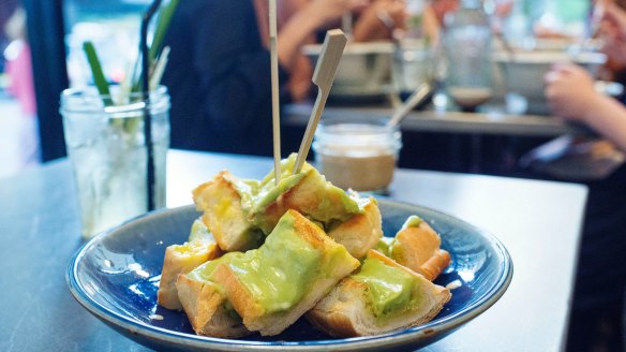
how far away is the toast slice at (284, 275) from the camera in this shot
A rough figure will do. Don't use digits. Twenty inches.
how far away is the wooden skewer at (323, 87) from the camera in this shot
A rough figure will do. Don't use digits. Twenty-two inches.
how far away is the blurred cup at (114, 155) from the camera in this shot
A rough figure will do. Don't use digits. Thirty inches.
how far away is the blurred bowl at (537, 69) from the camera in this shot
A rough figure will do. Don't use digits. Sixty inches.
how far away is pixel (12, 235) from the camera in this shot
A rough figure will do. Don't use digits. Thirty-one inches.
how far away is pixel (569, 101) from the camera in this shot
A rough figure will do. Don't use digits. Fifty-four inches.
